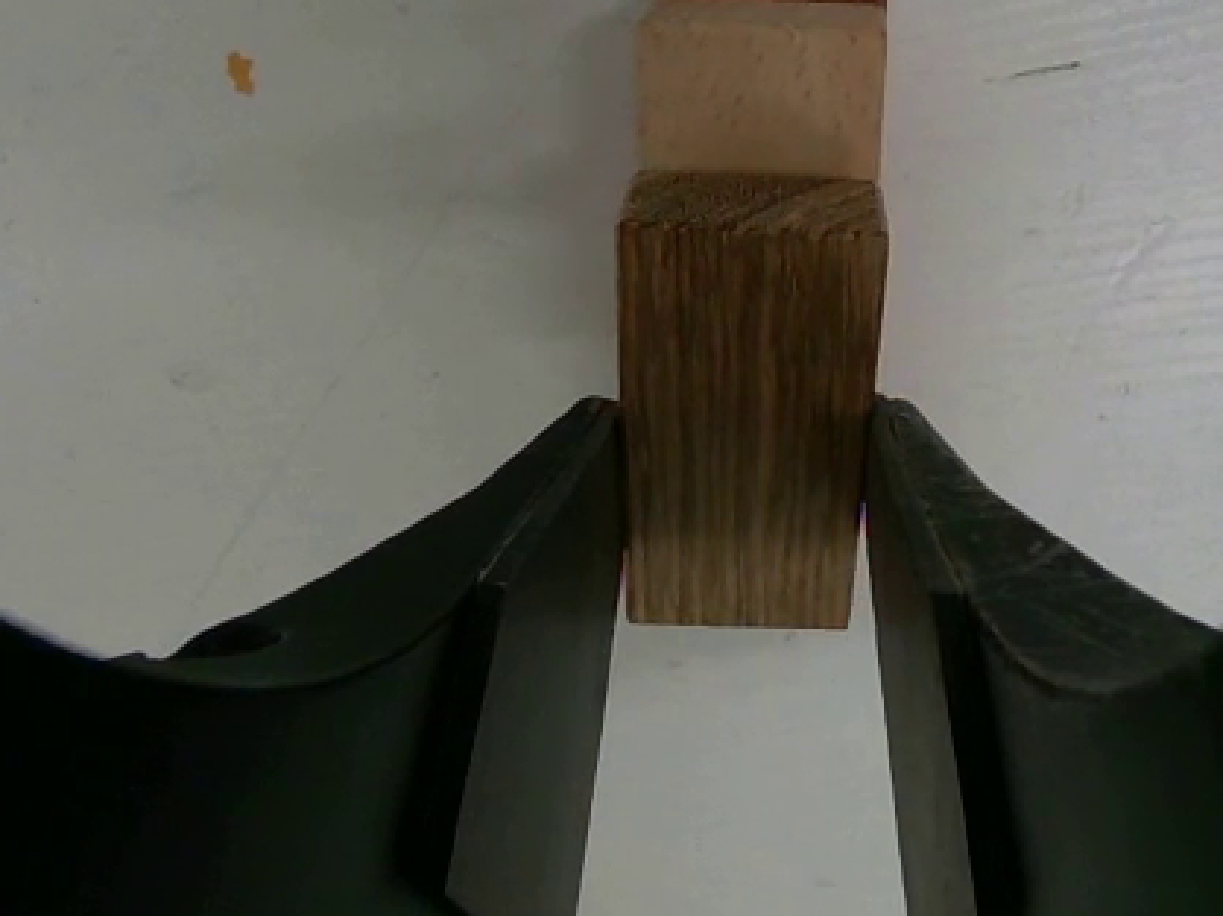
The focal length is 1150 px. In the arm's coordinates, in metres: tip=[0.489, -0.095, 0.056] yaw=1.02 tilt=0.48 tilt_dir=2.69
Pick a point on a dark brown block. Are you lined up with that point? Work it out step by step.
Dark brown block: pixel (750, 270)
Where the gripper would land: (742, 418)
Offset right in the image ≈ 0.003 m
Offset up in the image ≈ 0.025 m
Image right, in the arm's axes = (cos(yaw), sin(yaw)) = (cos(1.02), sin(1.02)) = (0.523, 0.852)
Image up, in the arm's axes = (-sin(yaw), cos(yaw)) = (-0.852, 0.523)
Move = offset right × image right + offset up × image up = 0.003 × (0.523, 0.852) + 0.025 × (-0.852, 0.523) = (-0.020, 0.016) m
Target = tip + move = (0.489, -0.095) + (-0.020, 0.016) = (0.469, -0.079) m
Distance to move = √((-0.020)² + 0.016²) = 0.026 m
Lined up (within 0.02 m)? 0.026 ≥ 0.02, so no
